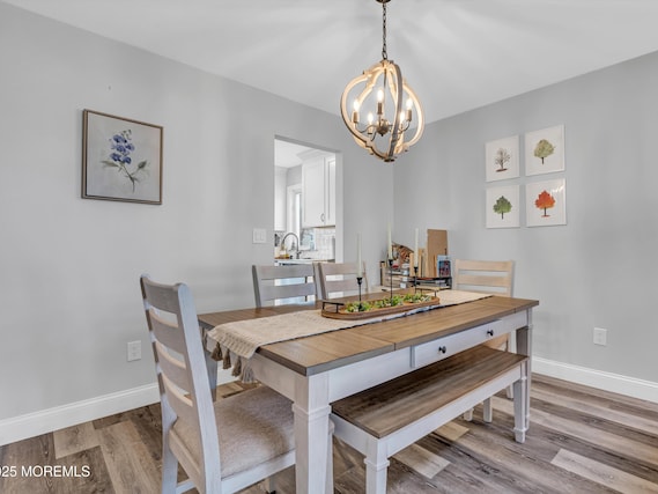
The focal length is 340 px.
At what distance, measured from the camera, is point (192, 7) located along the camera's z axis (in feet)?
6.47

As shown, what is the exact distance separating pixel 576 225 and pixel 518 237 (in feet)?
1.47

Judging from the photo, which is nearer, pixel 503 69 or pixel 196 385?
pixel 196 385

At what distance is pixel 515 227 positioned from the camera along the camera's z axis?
298 cm

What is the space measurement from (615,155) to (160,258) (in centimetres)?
338

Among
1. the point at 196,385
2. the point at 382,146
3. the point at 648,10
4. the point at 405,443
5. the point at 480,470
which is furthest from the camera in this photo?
the point at 382,146

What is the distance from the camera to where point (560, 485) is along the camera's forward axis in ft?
4.85

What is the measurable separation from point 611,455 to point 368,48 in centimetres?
276

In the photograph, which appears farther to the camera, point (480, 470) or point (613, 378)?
point (613, 378)

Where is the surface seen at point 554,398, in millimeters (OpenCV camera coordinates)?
(1587, 1065, 2340)

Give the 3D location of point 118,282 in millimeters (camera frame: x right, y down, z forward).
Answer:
(-1358, 233, 2289)

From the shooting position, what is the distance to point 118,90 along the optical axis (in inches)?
90.3

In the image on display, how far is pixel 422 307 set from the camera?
1.69 m

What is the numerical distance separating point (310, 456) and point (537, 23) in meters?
2.57

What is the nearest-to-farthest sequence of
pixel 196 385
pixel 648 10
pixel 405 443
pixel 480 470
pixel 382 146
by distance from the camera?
pixel 196 385 < pixel 405 443 < pixel 480 470 < pixel 648 10 < pixel 382 146

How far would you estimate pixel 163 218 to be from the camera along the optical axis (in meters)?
2.47

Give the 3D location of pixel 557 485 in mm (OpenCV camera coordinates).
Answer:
(1020, 1060, 1480)

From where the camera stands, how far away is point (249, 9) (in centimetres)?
198

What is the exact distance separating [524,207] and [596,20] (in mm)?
1394

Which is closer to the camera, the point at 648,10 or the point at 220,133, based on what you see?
the point at 648,10

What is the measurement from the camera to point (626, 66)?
2.40 metres

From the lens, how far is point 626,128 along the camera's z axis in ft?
7.87

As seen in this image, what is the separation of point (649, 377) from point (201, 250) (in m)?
3.32
